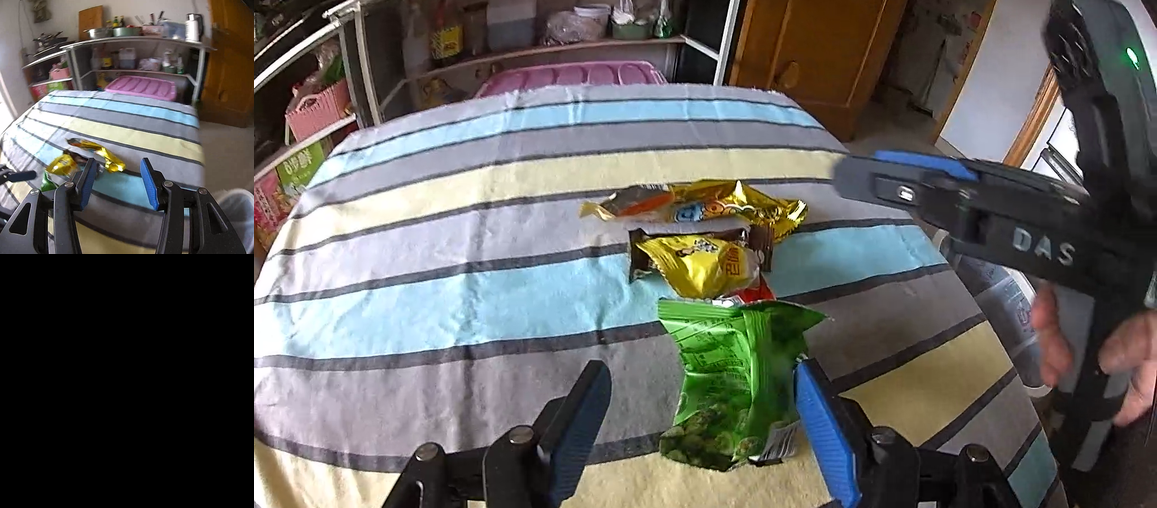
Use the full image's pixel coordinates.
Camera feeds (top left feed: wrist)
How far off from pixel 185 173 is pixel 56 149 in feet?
0.843

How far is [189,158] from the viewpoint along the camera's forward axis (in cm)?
19.8

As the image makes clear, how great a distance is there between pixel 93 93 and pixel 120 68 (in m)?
0.841

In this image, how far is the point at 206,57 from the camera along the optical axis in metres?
0.748

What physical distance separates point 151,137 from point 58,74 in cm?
105.1

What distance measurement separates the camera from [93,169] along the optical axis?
0.329 ft

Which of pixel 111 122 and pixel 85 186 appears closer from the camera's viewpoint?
pixel 85 186

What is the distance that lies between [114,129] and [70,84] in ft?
3.323

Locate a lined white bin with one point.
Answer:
(237, 211)

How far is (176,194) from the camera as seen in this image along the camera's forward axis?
6.4 centimetres

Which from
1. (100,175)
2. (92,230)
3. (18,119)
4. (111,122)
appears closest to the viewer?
(92,230)

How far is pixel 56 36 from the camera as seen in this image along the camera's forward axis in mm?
816

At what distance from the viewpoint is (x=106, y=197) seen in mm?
153

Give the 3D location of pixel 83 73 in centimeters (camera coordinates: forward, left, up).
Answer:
(99.9, 40.4, 51.4)

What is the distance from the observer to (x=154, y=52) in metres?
1.064

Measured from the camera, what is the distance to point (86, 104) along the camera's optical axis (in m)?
0.356

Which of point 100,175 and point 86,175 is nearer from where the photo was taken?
point 86,175

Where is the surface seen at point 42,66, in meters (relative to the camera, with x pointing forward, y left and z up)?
(0.959, 0.912, 0.685)
